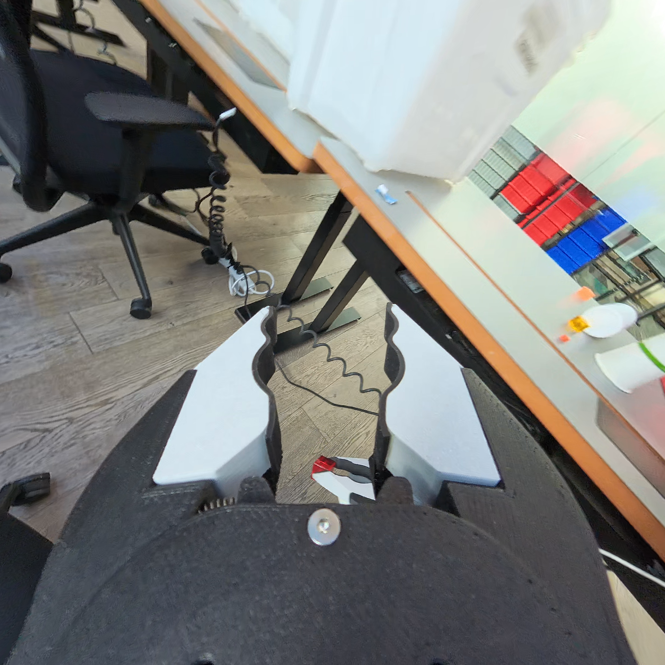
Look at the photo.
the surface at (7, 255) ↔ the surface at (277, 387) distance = 94.2 cm.
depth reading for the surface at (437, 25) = 40.0 cm.
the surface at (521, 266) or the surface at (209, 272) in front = The surface at (521, 266).
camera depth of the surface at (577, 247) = 225.0 cm.
